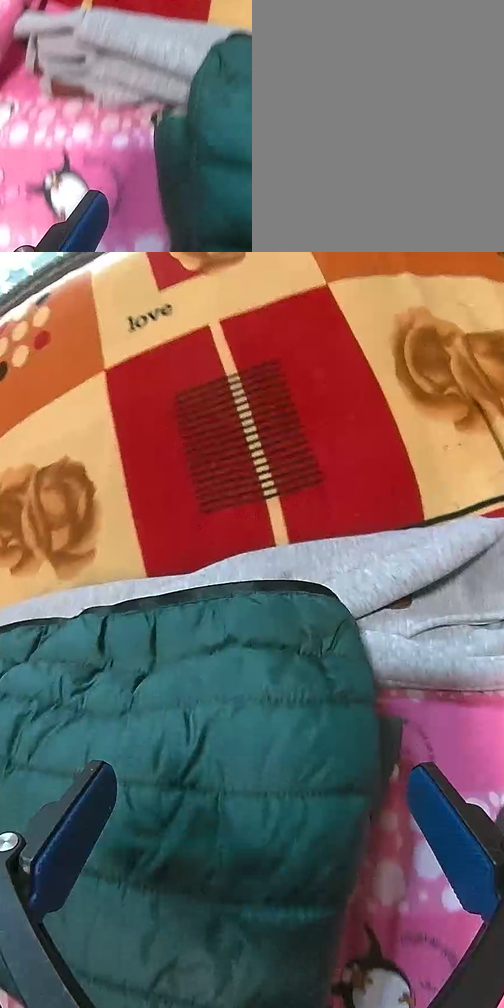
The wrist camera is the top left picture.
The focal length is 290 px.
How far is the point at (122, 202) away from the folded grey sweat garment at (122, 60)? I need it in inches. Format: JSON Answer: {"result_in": 4.5}
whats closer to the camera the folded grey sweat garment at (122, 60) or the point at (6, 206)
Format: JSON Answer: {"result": "point at (6, 206)"}
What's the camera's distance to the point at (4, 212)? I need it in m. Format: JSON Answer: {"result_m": 0.199}
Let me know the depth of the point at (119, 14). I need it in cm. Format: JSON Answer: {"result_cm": 24.7}
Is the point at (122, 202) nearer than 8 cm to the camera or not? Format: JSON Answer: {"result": false}
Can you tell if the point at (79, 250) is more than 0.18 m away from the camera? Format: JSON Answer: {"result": false}
